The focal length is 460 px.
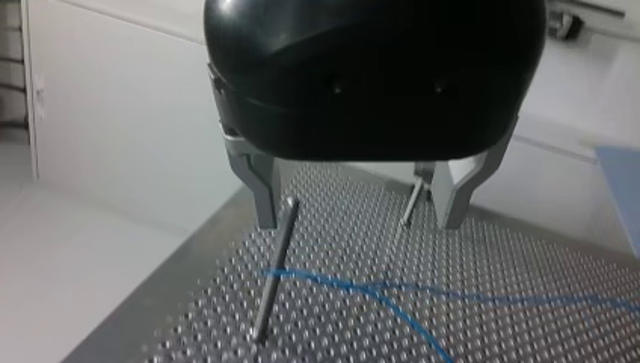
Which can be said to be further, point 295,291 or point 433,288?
point 433,288

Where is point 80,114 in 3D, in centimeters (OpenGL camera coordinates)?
(-80.1, 26.7, -150.8)

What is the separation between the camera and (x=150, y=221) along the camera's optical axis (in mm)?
1638

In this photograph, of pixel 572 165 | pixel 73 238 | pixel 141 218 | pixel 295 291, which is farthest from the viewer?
pixel 141 218

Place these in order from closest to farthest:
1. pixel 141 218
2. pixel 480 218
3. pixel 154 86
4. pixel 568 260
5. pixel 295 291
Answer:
pixel 295 291, pixel 568 260, pixel 480 218, pixel 154 86, pixel 141 218

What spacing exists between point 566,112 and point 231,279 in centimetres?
125.5

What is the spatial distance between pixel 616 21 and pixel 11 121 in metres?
2.105

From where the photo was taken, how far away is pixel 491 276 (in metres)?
0.639

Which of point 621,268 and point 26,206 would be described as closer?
point 621,268

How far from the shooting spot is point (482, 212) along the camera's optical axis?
2.671ft

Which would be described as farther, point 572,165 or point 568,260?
point 572,165

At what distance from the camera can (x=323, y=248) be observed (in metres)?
0.598

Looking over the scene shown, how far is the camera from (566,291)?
65.3 cm

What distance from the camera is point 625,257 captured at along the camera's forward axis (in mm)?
794

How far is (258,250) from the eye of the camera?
0.560 meters

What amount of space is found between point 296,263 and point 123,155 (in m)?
1.193

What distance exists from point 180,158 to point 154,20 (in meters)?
0.415

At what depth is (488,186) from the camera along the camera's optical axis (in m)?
1.272

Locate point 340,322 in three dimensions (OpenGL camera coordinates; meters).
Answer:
(0.016, -0.134, -0.485)

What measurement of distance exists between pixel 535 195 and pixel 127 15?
1254 millimetres

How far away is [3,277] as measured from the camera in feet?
4.227

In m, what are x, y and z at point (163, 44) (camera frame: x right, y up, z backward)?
(-0.465, 0.435, -1.326)

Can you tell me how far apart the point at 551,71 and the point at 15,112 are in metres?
1.925
